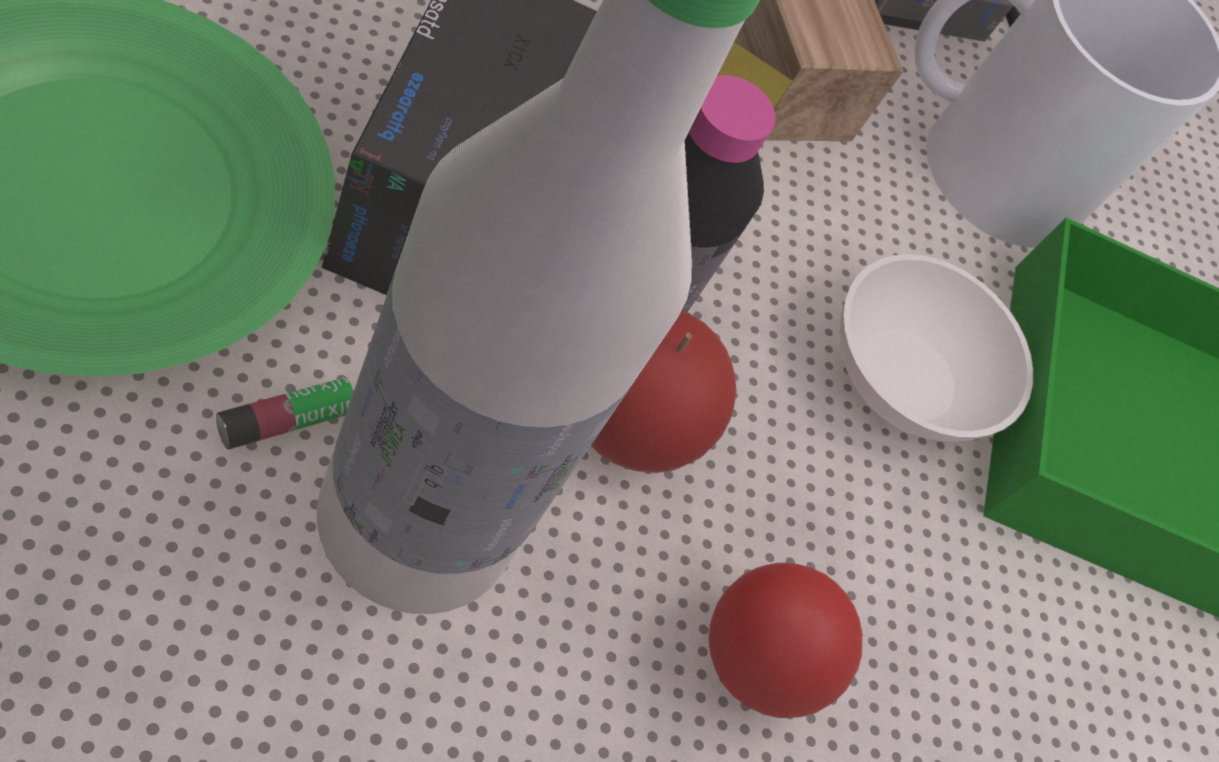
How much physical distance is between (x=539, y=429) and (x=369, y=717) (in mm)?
155

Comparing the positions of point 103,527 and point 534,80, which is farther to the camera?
point 534,80

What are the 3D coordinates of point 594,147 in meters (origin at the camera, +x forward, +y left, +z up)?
(0.315, 0.003, 0.053)

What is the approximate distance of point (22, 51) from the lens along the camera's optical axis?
1.819ft

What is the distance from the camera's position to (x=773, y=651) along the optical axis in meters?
0.485

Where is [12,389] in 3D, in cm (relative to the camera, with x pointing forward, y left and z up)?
(49.5, 21.4, -0.3)

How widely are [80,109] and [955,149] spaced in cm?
40.6

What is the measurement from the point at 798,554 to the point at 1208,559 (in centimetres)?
17.8

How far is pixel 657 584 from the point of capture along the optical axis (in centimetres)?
53.9

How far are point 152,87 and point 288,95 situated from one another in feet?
0.180

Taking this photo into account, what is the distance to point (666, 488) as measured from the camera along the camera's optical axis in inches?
22.13

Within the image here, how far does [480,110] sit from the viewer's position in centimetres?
52.7

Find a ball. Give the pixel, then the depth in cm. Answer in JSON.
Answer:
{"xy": [786, 640], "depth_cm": 48.5}

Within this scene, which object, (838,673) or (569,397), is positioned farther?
(838,673)

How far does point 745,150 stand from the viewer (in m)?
0.502

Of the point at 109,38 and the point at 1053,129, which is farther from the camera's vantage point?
the point at 1053,129

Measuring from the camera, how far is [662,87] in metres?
0.297

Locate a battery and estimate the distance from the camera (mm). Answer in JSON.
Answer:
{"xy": [284, 412], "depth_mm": 509}

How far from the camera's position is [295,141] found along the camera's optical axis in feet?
1.872
